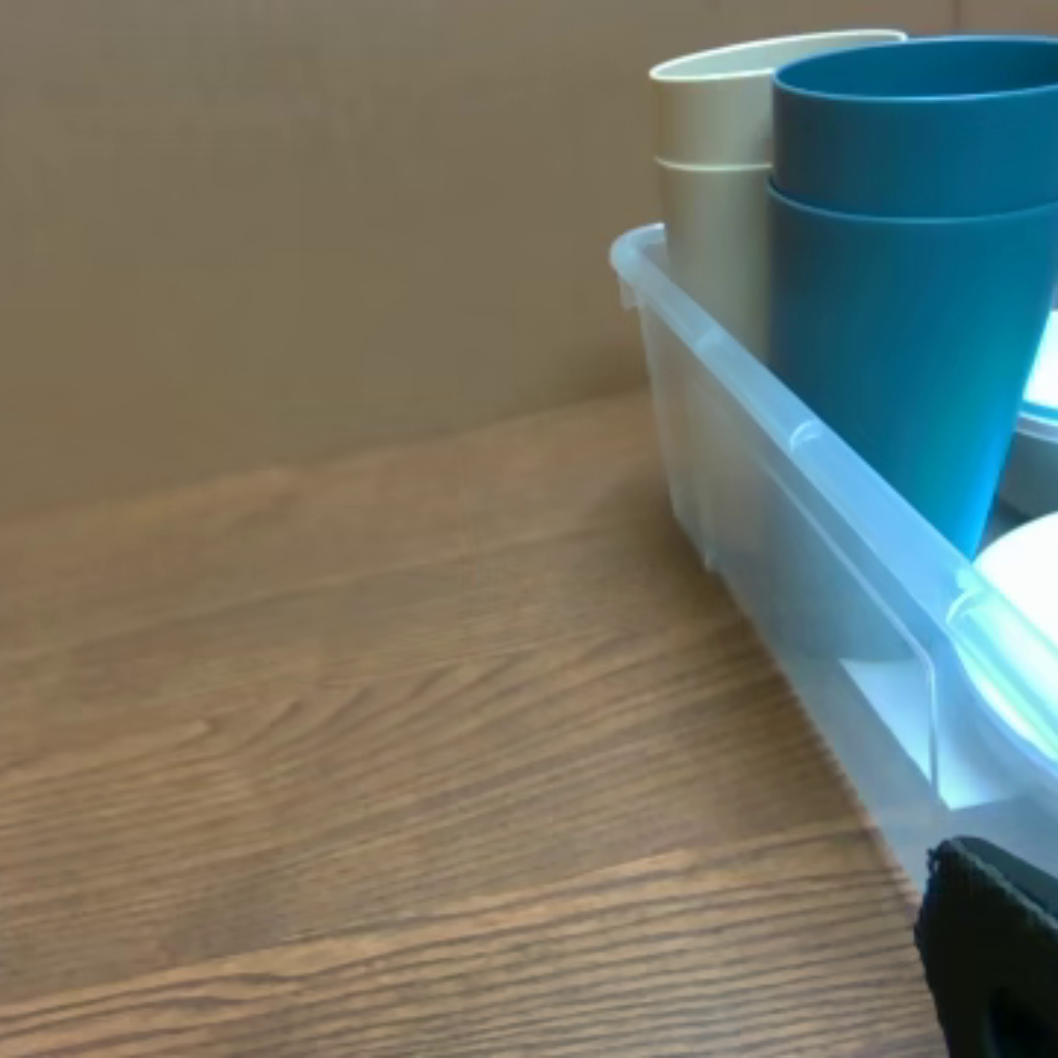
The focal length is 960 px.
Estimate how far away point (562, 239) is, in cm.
57.1
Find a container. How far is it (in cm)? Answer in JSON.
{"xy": [809, 515], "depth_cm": 24.7}
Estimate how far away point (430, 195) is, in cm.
54.9
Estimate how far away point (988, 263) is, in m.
0.256
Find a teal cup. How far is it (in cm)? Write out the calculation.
Position in the image: (930, 239)
Endpoints: (770, 291), (1026, 370)
Size in pixels = sqrt((1026 - 770)^2 + (370 - 291)^2) = 268 px
True size: about 7.8 cm
Depth = focal length * true size / size in pixels = 960 * 7.8 / 268 = 27.9 cm
